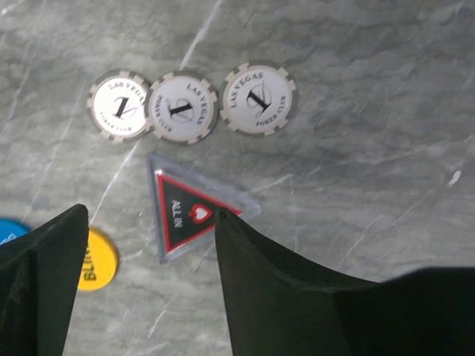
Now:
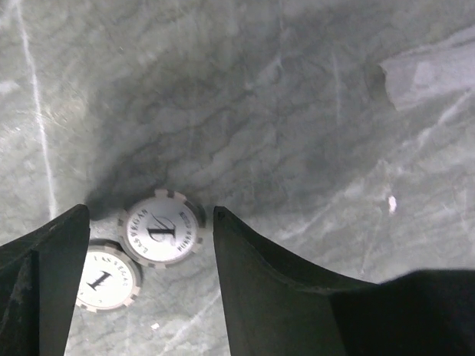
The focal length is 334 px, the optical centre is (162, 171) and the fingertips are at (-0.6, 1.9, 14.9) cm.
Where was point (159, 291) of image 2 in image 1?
[234, 154]
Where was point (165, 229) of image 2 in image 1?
[263, 102]
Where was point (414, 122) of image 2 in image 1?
out of view
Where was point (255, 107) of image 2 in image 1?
[413, 37]
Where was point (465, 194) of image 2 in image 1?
out of view
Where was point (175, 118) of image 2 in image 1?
[348, 11]
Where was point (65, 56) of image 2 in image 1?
out of view
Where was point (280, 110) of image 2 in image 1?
[430, 50]
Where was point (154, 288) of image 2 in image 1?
[232, 149]
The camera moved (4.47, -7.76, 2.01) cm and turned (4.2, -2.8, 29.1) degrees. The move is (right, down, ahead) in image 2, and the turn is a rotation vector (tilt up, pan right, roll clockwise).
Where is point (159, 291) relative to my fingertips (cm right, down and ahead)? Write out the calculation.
In image 1: (234, 154)
Lens distortion: small
Without the rotation = (234, 154) rotated by (-4.2, 2.8, -29.1) degrees = (239, 140)
Disparity in y = 140 - 291 = -151 px
Pixels from centre = 140 - 171 = -31 px
Depth = (focal length * move down - pixels from centre * move ahead) / disparity = (334 * (-7.76) - (-31) * 2.01) / (-151) = (-2591.84 - (-62.31)) / (-151) = -2529.53 / (-151) = 16.8 cm
Right of the camera = (x - centre x) * depth / focal length = (159 - 162) * 16.8 / 334 = -0.2 cm
Down from the camera = (y - centre y) * depth / focal length = (291 - 171) * 16.8 / 334 = 6.0 cm
Offset = (right, down, depth) - fingertips = (-0.2, 6.0, 16.8) - (-0.6, 1.9, 14.9) = (0.4, 4.1, 1.9) cm
Would closing now pinch that exact spot? no
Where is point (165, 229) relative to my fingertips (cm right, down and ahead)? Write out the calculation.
In image 1: (263, 102)
Lens distortion: small
Without the rotation = (263, 102) rotated by (-4.2, 2.8, -29.1) degrees = (238, 81)
Disparity in y = 81 - 229 = -148 px
Pixels from centre = 81 - 171 = -90 px
Depth = (focal length * move down - pixels from centre * move ahead) / disparity = (334 * (-7.76) - (-90) * 2.01) / (-148) = (-2591.84 - (-180.9)) / (-148) = -2410.94 / (-148) = 16.3 cm
Right of the camera = (x - centre x) * depth / focal length = (165 - 162) * 16.3 / 334 = 0.1 cm
Down from the camera = (y - centre y) * depth / focal length = (229 - 171) * 16.3 / 334 = 2.8 cm
Offset = (right, down, depth) - fingertips = (0.1, 2.8, 16.3) - (-0.6, 1.9, 14.9) = (0.7, 0.9, 1.4) cm
Would closing now pinch that exact spot? maybe
